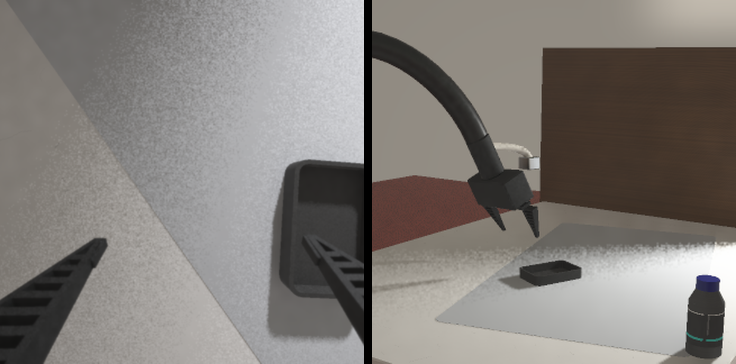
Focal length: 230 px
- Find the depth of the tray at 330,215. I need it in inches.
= 6.7
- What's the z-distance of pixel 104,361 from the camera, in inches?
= 6.8
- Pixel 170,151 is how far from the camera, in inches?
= 6.9
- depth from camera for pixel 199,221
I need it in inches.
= 6.9
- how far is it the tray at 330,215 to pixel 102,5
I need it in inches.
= 9.4
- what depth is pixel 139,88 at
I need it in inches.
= 7.0
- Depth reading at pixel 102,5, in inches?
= 7.1
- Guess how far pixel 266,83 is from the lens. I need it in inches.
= 7.0
